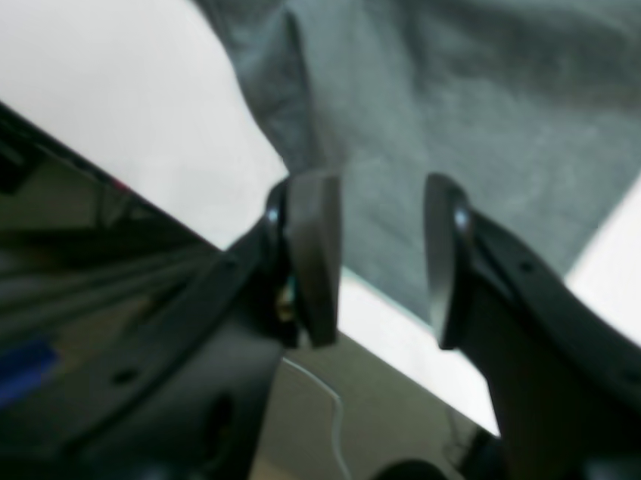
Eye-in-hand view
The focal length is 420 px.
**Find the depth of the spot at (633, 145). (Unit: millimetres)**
166 millimetres

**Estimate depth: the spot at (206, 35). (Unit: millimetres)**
174 millimetres

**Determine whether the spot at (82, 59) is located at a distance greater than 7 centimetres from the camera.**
yes

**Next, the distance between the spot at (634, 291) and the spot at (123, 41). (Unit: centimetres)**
23.9 centimetres

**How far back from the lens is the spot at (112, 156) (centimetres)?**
18.0 centimetres

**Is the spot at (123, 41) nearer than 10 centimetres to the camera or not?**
no

